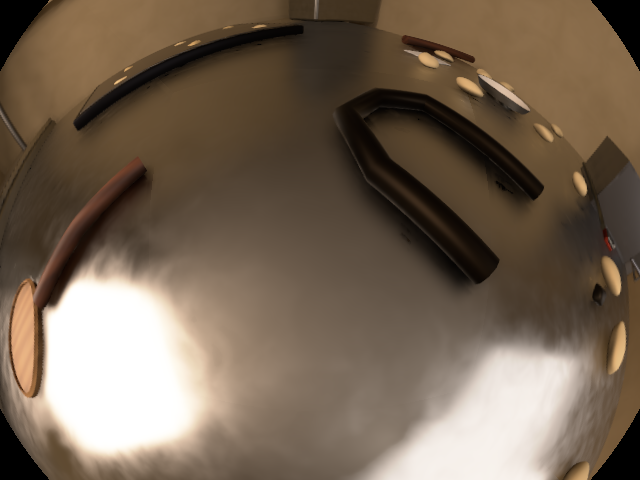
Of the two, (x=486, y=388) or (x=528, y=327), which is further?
(x=528, y=327)

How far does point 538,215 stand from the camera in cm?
28.0

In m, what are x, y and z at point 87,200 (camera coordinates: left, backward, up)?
(0.468, -0.252, 0.080)

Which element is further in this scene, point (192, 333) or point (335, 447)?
point (192, 333)

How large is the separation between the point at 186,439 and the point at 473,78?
5.124ft

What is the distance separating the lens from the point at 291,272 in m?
0.214

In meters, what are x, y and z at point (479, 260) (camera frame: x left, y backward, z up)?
(-0.169, -0.188, -0.022)

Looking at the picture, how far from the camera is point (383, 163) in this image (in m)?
0.236

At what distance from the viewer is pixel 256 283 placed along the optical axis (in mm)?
207

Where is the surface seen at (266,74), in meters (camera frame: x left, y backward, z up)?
(0.147, -0.467, 0.456)

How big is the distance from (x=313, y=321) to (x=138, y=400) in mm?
225

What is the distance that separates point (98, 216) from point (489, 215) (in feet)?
2.071

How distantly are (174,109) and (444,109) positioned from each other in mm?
626

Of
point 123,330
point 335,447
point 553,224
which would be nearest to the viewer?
point 335,447

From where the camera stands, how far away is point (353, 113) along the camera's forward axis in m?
0.287

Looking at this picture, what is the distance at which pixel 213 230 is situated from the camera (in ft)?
0.764

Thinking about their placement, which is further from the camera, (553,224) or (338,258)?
(553,224)

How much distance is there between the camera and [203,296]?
0.196 metres

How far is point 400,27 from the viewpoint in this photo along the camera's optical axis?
150.5 centimetres

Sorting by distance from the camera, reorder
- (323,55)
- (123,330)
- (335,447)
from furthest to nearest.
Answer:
(323,55)
(123,330)
(335,447)

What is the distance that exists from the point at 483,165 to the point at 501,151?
0.177 ft

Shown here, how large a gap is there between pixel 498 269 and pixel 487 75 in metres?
1.383

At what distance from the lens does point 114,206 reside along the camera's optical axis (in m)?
0.246
